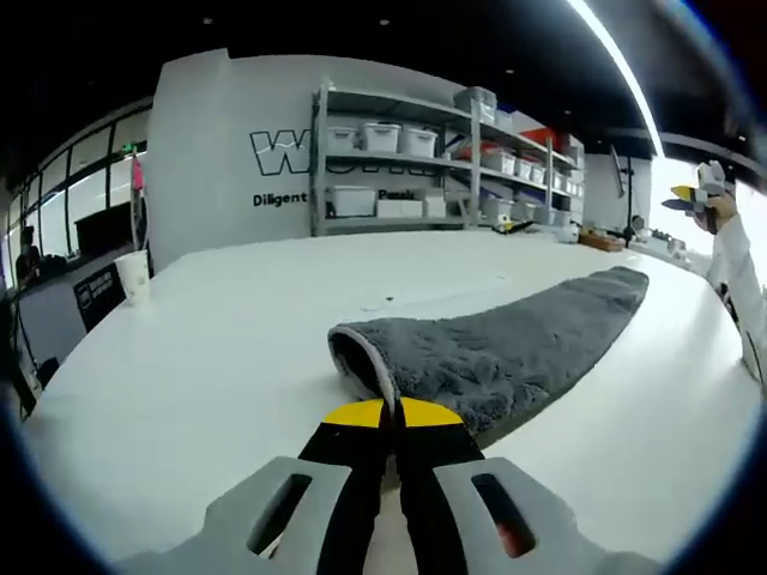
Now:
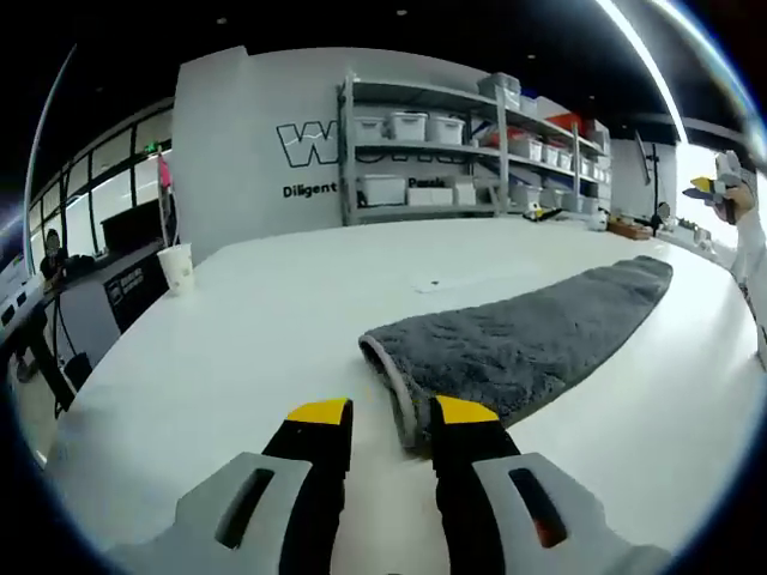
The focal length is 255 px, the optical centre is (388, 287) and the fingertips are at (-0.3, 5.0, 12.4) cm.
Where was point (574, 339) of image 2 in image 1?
[554, 351]
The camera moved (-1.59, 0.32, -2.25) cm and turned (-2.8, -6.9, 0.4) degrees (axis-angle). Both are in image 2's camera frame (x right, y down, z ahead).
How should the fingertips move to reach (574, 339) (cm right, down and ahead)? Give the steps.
Same point in image 1: (554, 351)
Lens distortion: too large to triangulate
Estimated depth ≈ 17.4 cm
Right of the camera ≈ 16.2 cm
Down from the camera ≈ 4.6 cm
From the fingertips = (right, down, depth) - fingertips = (16.2, 4.6, 17.4) - (-0.3, 5.0, 12.4) = (16.5, -0.4, 5.0) cm
Would the fingertips close on that exact spot? no
